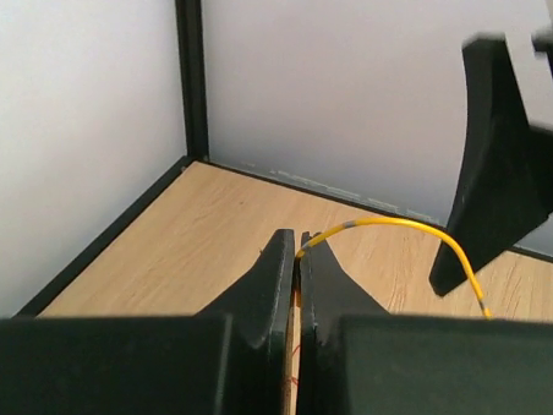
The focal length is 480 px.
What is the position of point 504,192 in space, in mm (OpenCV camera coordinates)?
(109, -7, 223)

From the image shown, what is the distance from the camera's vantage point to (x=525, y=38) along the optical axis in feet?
1.83

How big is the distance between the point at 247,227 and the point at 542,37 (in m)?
0.50

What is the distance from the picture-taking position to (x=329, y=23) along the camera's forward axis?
0.64 meters

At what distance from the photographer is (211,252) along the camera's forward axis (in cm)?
62.9

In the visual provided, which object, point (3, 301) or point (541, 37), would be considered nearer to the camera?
point (541, 37)

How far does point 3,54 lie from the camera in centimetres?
46.0

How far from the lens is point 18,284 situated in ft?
1.86

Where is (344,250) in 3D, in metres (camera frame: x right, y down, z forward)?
(0.091, 0.057, 0.639)

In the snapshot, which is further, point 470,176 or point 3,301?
point 3,301

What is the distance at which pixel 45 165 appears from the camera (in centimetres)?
55.3

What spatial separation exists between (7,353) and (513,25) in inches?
25.37

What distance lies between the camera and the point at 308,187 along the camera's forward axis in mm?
801

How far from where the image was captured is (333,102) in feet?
2.33

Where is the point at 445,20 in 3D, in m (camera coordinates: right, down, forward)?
(0.212, -0.235, 0.581)

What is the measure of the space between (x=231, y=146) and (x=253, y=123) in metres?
0.07

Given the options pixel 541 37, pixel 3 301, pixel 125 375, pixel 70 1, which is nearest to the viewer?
pixel 125 375

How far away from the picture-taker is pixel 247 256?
62.5cm

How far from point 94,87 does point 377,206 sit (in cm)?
45.1

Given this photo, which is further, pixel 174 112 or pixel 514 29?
pixel 174 112

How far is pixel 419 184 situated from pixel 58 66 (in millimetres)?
518

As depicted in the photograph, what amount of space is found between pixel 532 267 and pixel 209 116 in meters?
0.55

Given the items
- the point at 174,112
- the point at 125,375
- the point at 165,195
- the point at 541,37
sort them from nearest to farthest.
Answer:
the point at 125,375
the point at 541,37
the point at 165,195
the point at 174,112
